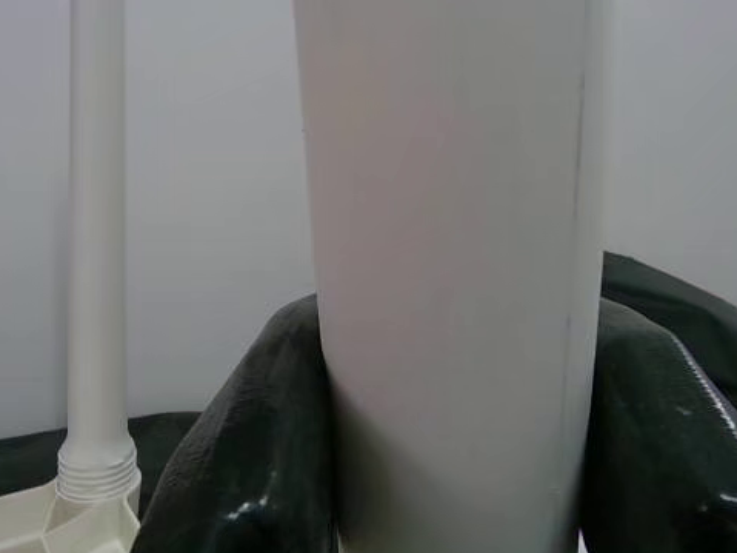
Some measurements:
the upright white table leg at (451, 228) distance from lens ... 59 millimetres
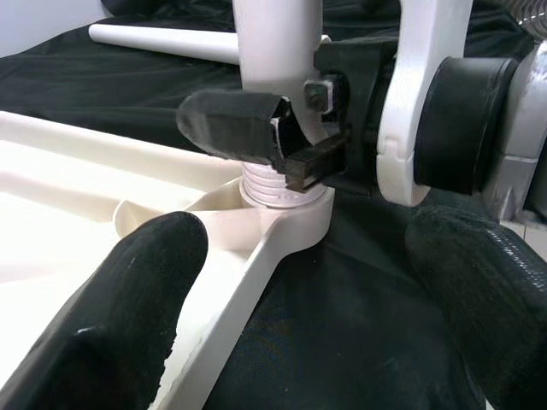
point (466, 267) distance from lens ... 73 millimetres
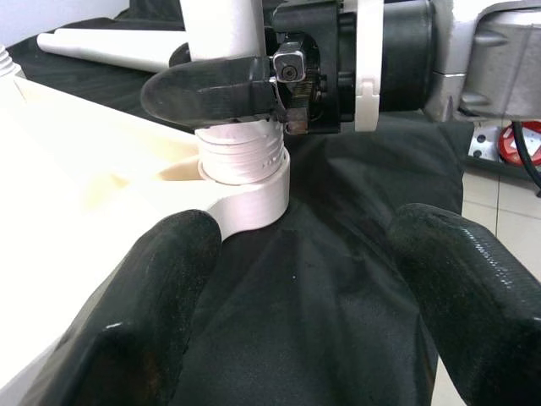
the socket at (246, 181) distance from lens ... 198 millimetres
